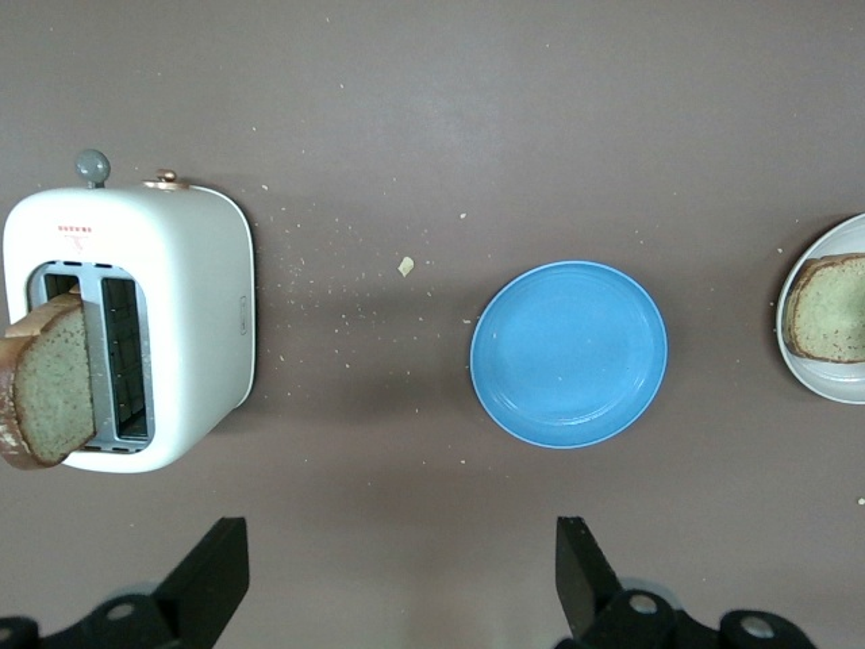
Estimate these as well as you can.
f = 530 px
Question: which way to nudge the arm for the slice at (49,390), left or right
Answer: left

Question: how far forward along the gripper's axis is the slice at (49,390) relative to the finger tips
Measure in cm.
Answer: roughly 19.0 cm

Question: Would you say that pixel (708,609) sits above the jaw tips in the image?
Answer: no

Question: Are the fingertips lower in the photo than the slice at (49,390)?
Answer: yes

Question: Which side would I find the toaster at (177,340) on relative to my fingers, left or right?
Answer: left

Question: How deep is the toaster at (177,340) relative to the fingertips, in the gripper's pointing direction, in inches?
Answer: roughly 9.1 in

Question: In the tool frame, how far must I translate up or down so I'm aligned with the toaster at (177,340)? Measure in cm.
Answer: up by 3.5 cm

